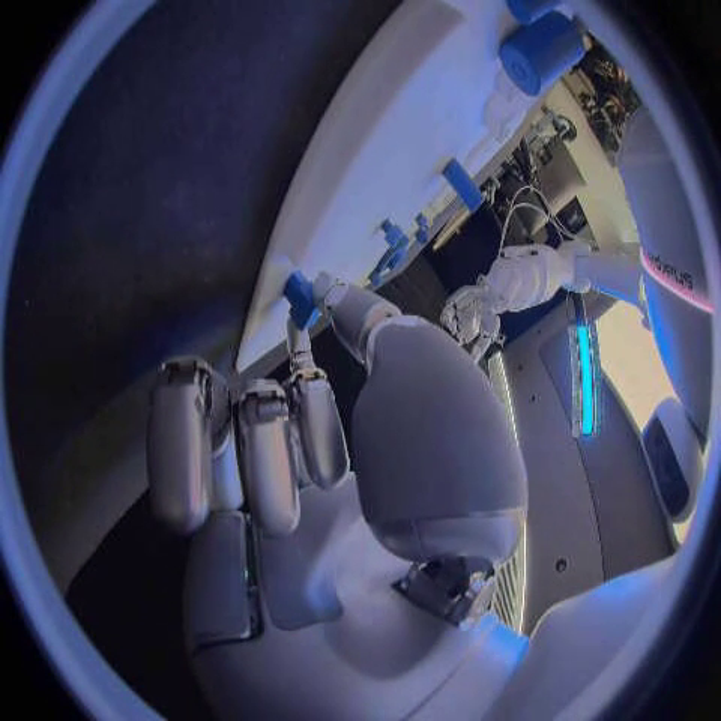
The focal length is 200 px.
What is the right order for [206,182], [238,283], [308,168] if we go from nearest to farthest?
[206,182]
[308,168]
[238,283]

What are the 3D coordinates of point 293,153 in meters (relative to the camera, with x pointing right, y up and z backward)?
(-0.024, 0.064, -0.060)

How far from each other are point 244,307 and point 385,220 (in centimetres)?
10.5

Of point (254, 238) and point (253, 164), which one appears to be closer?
point (253, 164)

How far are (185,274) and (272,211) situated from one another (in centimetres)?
4.3

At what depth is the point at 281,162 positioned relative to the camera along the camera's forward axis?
6.0 cm

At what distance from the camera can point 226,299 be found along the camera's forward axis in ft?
0.311

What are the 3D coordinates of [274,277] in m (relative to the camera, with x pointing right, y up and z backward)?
(-0.046, 0.038, -0.107)

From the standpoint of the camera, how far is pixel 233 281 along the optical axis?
0.090 meters

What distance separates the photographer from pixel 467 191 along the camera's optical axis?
0.396ft

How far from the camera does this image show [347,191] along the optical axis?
0.235 ft

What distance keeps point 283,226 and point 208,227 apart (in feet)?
0.116

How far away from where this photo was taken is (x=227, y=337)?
121 mm

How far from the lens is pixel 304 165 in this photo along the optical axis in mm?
66

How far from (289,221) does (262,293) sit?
0.042 m

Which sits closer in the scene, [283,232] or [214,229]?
[214,229]

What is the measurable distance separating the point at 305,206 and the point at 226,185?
34 mm

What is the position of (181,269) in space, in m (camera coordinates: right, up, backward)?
(-0.067, 0.028, -0.058)

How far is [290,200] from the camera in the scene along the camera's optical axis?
7.6 centimetres

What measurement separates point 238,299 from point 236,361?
0.222 ft

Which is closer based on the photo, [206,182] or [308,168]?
[206,182]

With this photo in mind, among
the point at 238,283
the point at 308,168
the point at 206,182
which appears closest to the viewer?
the point at 206,182

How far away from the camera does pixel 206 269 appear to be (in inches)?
2.76
